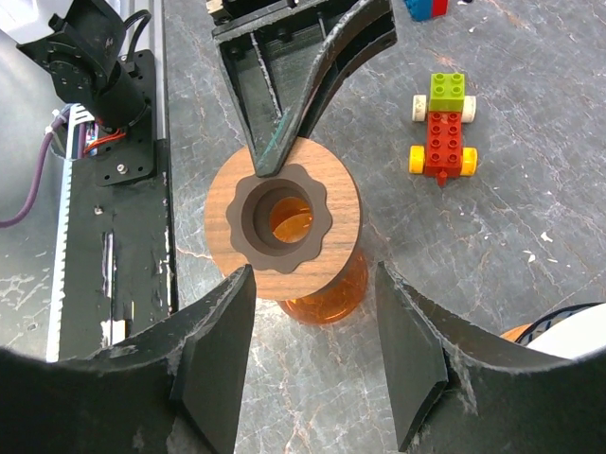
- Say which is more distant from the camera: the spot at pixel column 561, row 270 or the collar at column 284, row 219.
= spot at pixel column 561, row 270
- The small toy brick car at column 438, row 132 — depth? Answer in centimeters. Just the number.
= 38.9
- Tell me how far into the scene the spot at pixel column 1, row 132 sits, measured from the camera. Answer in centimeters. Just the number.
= 54.2
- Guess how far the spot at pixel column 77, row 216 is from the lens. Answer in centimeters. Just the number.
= 46.2
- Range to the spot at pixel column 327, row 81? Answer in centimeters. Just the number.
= 25.5
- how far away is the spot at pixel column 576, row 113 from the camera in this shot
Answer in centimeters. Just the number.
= 40.6
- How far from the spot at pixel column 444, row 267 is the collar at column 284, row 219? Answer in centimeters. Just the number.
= 17.7
